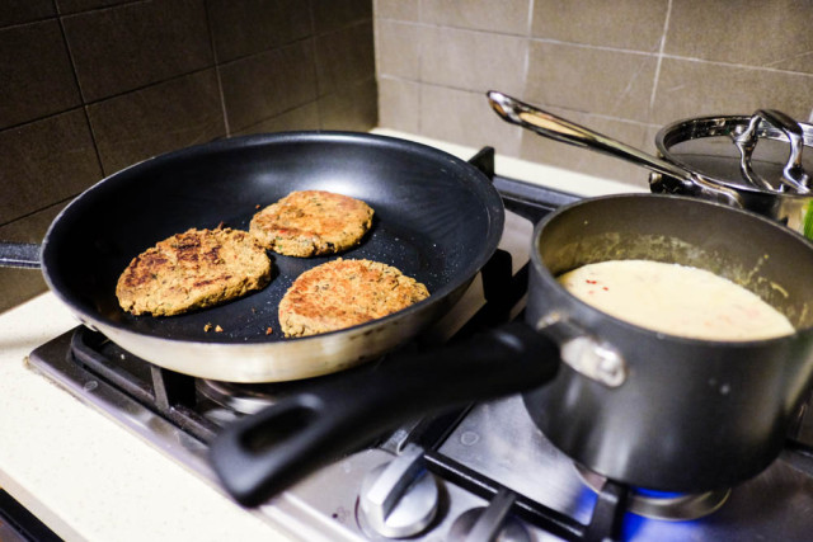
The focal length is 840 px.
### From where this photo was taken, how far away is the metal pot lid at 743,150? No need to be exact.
30 inches, roughly.

